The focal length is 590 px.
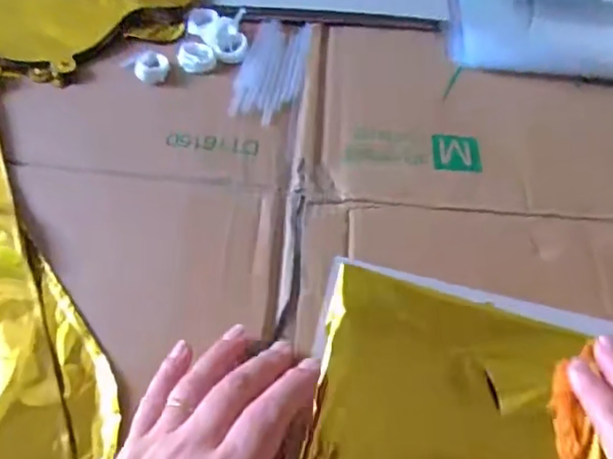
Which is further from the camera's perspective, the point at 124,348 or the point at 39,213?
the point at 39,213

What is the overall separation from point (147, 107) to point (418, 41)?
0.226 metres

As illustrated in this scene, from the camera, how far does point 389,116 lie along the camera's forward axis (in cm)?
43.6

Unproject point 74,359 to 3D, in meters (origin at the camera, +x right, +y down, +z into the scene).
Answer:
(-0.124, 0.069, 0.314)

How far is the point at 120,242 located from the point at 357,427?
0.178 metres

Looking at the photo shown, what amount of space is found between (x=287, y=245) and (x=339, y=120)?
0.384 feet

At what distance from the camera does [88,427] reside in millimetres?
297

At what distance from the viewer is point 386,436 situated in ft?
0.994

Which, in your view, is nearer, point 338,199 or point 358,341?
point 358,341

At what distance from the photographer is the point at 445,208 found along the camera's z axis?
0.387 metres

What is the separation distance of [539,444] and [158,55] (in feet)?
1.210

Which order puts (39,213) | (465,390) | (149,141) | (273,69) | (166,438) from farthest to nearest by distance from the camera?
(273,69), (149,141), (39,213), (465,390), (166,438)

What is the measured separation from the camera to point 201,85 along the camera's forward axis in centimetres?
43.9

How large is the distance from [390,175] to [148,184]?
6.40 inches

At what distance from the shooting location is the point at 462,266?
0.371 metres

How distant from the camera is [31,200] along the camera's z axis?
367 mm

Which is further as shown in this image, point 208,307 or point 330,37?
point 330,37

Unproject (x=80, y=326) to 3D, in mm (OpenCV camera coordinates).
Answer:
(-126, 54, 325)

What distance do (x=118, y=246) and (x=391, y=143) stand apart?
0.656 feet

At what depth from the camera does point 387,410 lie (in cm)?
30.7

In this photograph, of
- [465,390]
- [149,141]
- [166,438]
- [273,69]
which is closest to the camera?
[166,438]

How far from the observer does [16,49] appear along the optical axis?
443mm

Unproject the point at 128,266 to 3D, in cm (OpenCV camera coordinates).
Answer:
(-10.6, 2.2, 35.0)
